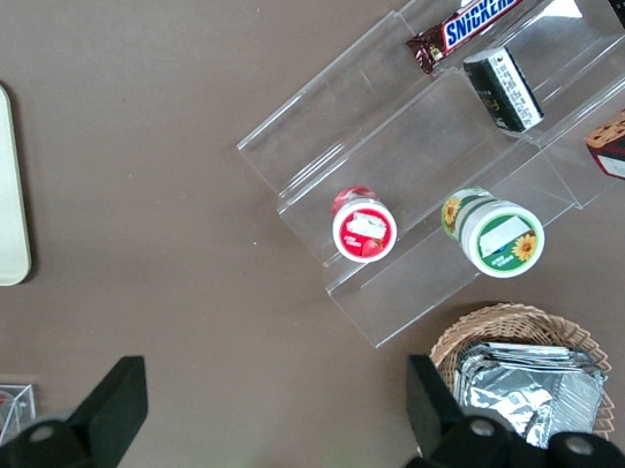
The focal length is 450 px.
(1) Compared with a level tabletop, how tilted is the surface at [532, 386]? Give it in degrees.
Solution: Around 6°
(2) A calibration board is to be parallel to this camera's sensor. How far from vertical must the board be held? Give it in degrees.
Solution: Around 73°
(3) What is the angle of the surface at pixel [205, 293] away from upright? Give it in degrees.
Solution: Around 90°
